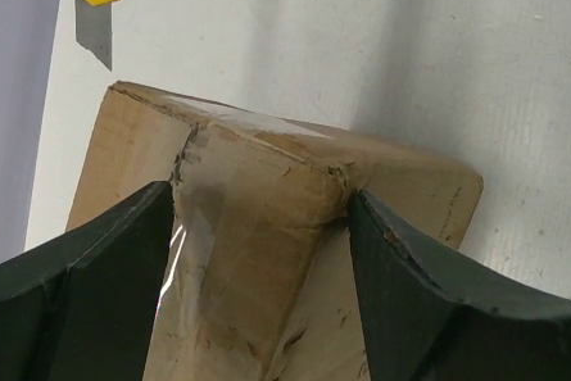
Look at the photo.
Input: Which half of the frame is the worse place to drop a tool that must not touch the short grey blade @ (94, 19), left or right?
a: right
b: left
Output: b
Input: Does moving the short grey blade to the image centre require decreasing its x-coordinate?
a: no
b: yes
Output: a
